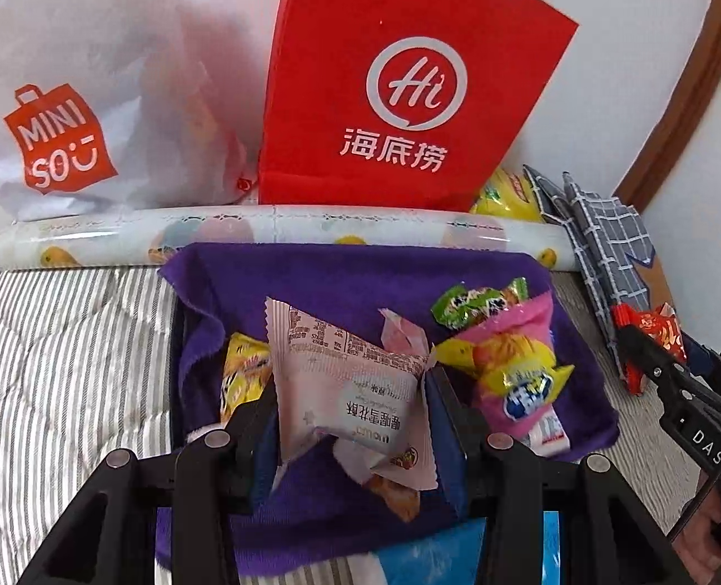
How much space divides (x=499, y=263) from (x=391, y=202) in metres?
0.12

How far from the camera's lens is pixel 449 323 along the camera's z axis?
0.26 m

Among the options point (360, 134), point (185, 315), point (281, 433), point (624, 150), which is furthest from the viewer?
point (624, 150)

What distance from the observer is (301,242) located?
9.96 inches

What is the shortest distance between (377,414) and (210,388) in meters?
0.13

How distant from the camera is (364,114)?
24.7 centimetres

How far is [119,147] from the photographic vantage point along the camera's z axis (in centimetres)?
17.7

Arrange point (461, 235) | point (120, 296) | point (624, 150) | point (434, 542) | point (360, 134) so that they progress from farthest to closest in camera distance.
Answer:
1. point (624, 150)
2. point (461, 235)
3. point (360, 134)
4. point (120, 296)
5. point (434, 542)

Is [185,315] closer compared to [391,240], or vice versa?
[185,315]

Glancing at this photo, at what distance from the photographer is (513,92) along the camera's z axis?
237mm

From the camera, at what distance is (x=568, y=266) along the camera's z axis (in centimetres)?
38.3

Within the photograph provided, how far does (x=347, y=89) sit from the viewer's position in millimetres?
227

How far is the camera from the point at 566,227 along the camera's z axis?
383 mm

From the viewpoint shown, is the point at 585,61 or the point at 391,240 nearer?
the point at 391,240

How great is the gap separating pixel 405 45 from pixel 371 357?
0.736ft

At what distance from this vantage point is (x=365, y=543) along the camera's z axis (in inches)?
5.36

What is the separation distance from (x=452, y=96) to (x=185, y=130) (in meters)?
0.21

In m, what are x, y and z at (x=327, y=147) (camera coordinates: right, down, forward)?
(-0.028, -0.121, 0.267)

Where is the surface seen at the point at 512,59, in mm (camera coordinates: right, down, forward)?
(125, -190, 211)

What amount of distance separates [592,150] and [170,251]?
0.64 metres

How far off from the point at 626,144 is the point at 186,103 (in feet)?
2.29

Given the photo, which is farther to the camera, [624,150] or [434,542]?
[624,150]

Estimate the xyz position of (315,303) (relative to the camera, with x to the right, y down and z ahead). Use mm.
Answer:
(-34, 8, 260)
